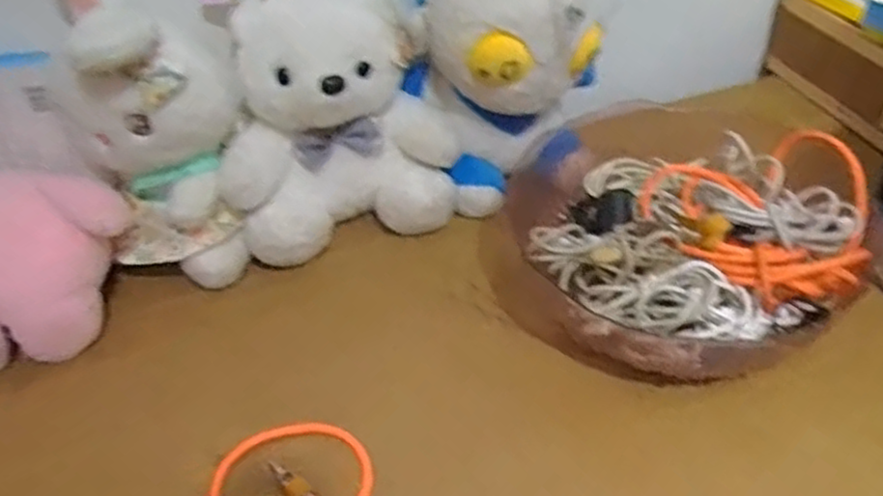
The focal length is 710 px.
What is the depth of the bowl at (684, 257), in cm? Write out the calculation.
Edges: (499, 264), (871, 264)
Actual size ≈ 28.6 cm
Apparent size = 871 − 499 = 372 px
Distance from the camera = focal length × actual size ÷ apparent size = 710 × 28.6 ÷ 372 = 54.6 cm
